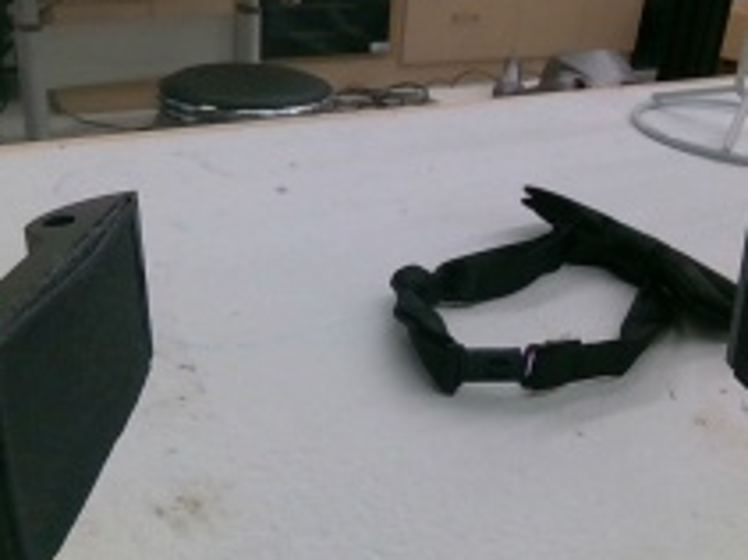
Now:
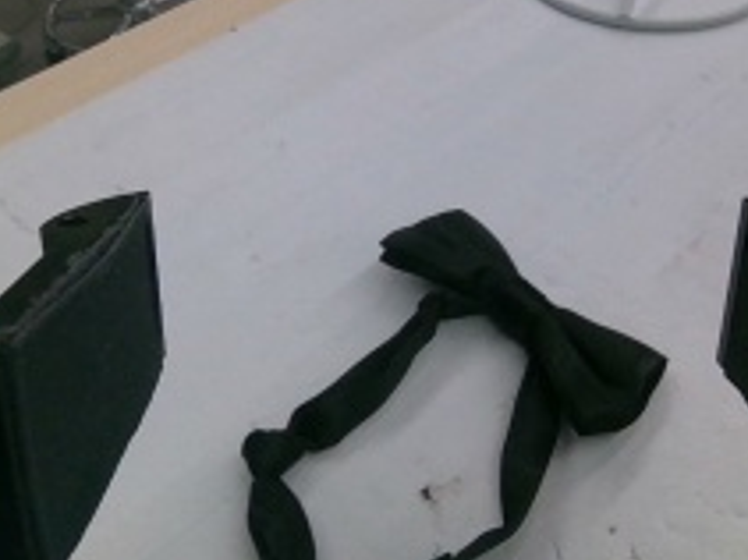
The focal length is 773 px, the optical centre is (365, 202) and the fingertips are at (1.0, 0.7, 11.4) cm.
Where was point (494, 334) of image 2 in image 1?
[610, 277]
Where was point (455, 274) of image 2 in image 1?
[585, 217]
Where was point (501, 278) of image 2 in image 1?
[623, 229]
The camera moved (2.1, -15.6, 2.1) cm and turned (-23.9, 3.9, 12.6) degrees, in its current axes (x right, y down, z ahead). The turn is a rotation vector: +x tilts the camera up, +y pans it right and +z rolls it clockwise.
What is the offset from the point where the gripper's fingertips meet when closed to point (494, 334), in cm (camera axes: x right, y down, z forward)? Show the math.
Match in image 1: (610, 277)
Lens distortion: small
Without the rotation = (610, 277) rotated by (23.9, -3.9, -12.6) degrees = (540, -104)
Parallax in y = -104 - 334 = -438 px
Pixels from centre = -104 - 202 = -306 px
Depth = (focal length · move down - pixels from centre · move ahead) / parallax = (773 · (-15.6) - (-306) · 2.1) / (-438) = (-12058.8 - (-642.6)) / (-438) = -11416.2 / (-438) = 26.1 cm
Right of the camera = (x - centre x) · depth / focal length = (494 - 365) · 26.1 / 773 = 4.4 cm
Down from the camera = (y - centre y) · depth / focal length = (334 - 202) · 26.1 / 773 = 4.5 cm
Offset = (right, down, depth) - fingertips = (4.4, 4.5, 26.1) - (1.0, 0.7, 11.4) = (3.4, 3.8, 14.7) cm
If I closed now, would that point be between the fingertips? no
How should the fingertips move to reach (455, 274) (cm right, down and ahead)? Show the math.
Match in image 1: (585, 217)
Lens distortion: small
Without the rotation = (585, 217) rotated by (23.9, -3.9, -12.6) degrees = (507, -166)
Parallax in y = -166 - 274 = -440 px
Pixels from centre = -166 - 202 = -368 px
Depth = (focal length · move down - pixels from centre · move ahead) / parallax = (773 · (-15.6) - (-368) · 2.1) / (-440) = (-12058.8 - (-772.8)) / (-440) = -11286 / (-440) = 25.6 cm
Right of the camera = (x - centre x) · depth / focal length = (455 - 365) · 25.6 / 773 = 3.0 cm
Down from the camera = (y - centre y) · depth / focal length = (274 - 202) · 25.6 / 773 = 2.4 cm
Offset = (right, down, depth) - fingertips = (3.0, 2.4, 25.6) - (1.0, 0.7, 11.4) = (2.0, 1.7, 14.2) cm
If I closed now, would that point be between the fingertips? no
